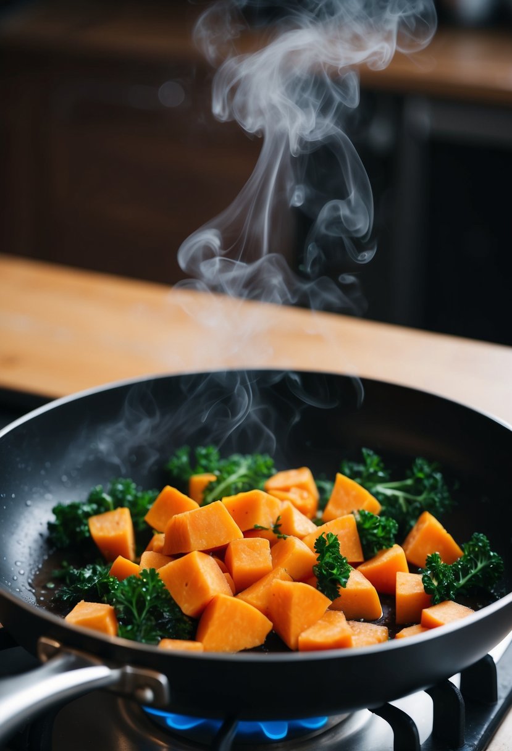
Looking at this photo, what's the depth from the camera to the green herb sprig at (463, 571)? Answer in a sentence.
The camera is 705 mm from the green herb sprig at (463, 571).
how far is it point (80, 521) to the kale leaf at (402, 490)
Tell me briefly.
approx 189 mm
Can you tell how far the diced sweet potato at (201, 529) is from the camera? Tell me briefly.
Estimated at 690 mm.
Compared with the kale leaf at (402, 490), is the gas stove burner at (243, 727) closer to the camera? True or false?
True.
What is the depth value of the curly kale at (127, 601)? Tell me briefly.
About 646 mm.
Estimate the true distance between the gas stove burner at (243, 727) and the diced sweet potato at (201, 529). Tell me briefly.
They're about 103 mm apart.
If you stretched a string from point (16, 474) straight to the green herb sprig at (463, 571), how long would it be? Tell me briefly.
Around 258 mm, point to point.
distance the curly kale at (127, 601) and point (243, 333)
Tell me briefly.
Looks like 390 mm.
